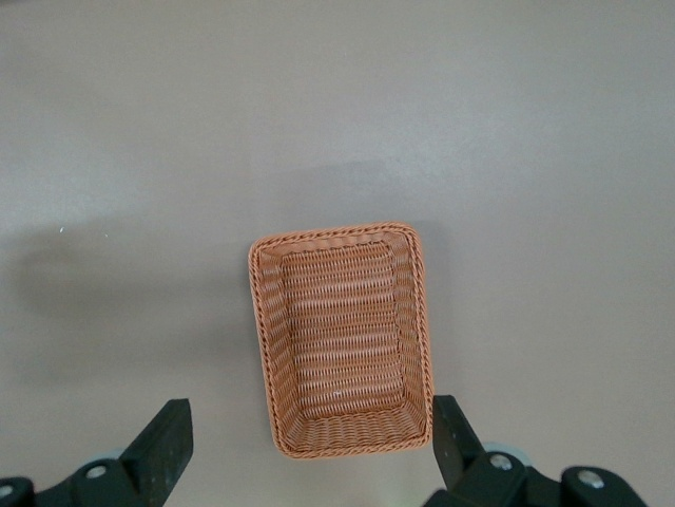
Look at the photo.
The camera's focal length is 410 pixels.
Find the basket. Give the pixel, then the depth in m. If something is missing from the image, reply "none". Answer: x=343, y=338, 0.647 m
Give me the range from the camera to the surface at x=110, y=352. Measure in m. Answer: About 0.665 m.
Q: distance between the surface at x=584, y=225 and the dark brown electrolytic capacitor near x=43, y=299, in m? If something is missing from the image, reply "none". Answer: none
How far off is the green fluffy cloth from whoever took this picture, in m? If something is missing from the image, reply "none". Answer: none
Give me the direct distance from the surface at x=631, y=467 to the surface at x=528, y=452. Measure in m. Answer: About 0.167 m.
